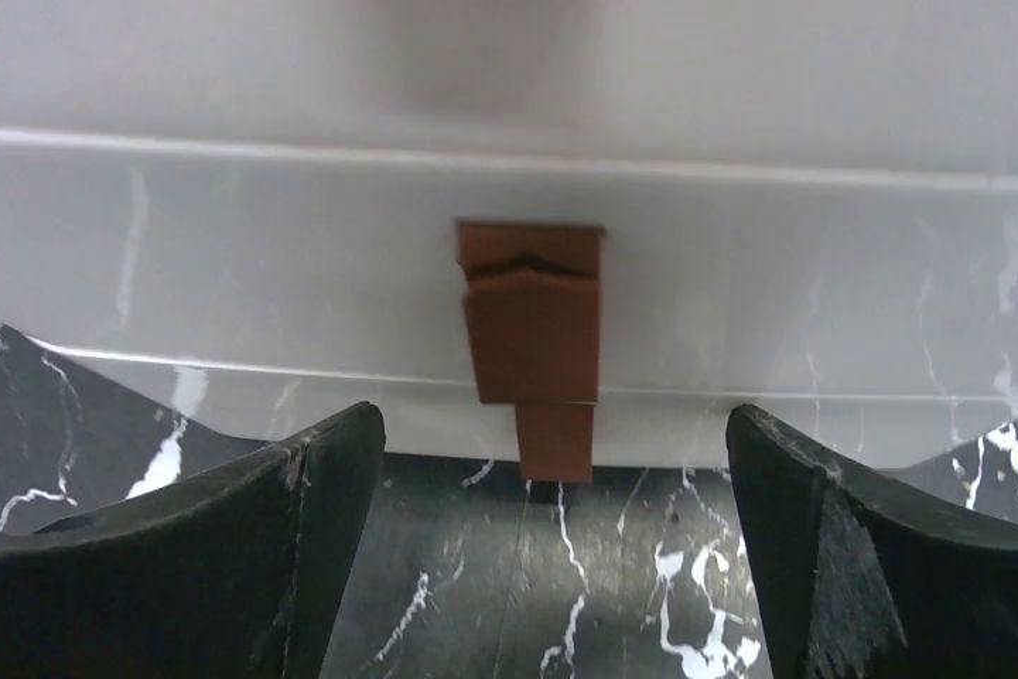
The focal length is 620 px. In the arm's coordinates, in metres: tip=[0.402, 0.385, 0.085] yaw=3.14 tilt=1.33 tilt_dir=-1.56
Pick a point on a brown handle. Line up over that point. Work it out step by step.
Brown handle: pixel (532, 333)
Spot straight below the gripper: (551, 418)
Offset right in the image ~ 0.001 m
Offset up in the image ~ -0.004 m
Image right, in the arm's axes = (cos(yaw), sin(yaw)) = (cos(3.14), sin(3.14)) = (-1.000, 0.002)
Image up, in the arm's axes = (-sin(yaw), cos(yaw)) = (-0.002, -1.000)
Move = offset right * image right + offset up * image up = 0.001 * (-1.000, 0.002) + (-0.004) * (-0.002, -1.000) = (-0.001, 0.004) m
Goal = tip + move = (0.402, 0.385) + (-0.001, 0.004) = (0.401, 0.389) m
Length of the move = sqrt((-0.001)**2 + 0.004**2) = 0.004 m
Lined up before moving (within 0.02 m)? 0.004 < 0.02, so yes
